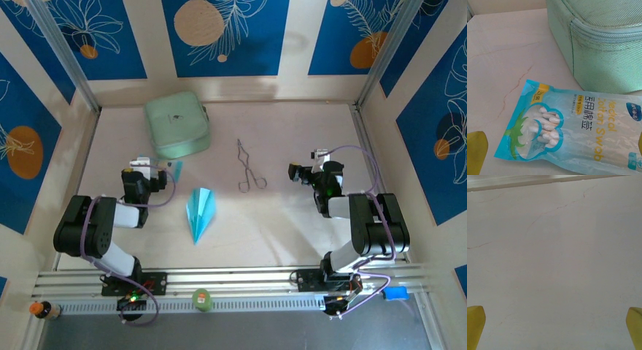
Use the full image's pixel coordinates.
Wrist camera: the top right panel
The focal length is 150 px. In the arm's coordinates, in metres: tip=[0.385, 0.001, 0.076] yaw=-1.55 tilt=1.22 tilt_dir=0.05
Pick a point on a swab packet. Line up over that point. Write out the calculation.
Swab packet: at (583, 124)
Where the gripper would land: (568, 164)
Offset right in the picture ≈ 0.016 m
Offset up in the picture ≈ 0.035 m
Picture right, in the arm's axes = (cos(yaw), sin(yaw)) = (cos(-1.55), sin(-1.55)) = (0.021, -1.000)
Picture up, in the arm's axes = (-sin(yaw), cos(yaw)) = (1.000, 0.021)
Move = offset right × picture right + offset up × picture up = 0.016 × (0.021, -1.000) + 0.035 × (1.000, 0.021) = (0.035, -0.015) m
Goal = tip + move = (0.385, 0.001) + (0.035, -0.015) = (0.420, -0.014) m
Length of the move = √(0.035² + (-0.015)²) = 0.038 m
Lined up already (within 0.02 m)? 0.038 ≥ 0.02, so no
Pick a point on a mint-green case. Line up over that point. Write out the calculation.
Mint-green case: at (621, 37)
Where the gripper would land: (568, 164)
Offset right in the picture ≈ 0.053 m
Offset up in the picture ≈ 0.074 m
Picture right, in the arm's axes = (cos(yaw), sin(yaw)) = (cos(-1.55), sin(-1.55)) = (0.021, -1.000)
Picture up, in the arm's axes = (-sin(yaw), cos(yaw)) = (1.000, 0.021)
Move = offset right × picture right + offset up × picture up = 0.053 × (0.021, -1.000) + 0.074 × (1.000, 0.021) = (0.075, -0.051) m
Goal = tip + move = (0.385, 0.001) + (0.075, -0.051) = (0.460, -0.050) m
Length of the move = √(0.075² + (-0.051)²) = 0.091 m
Lined up already (within 0.02 m)? 0.091 ≥ 0.02, so no
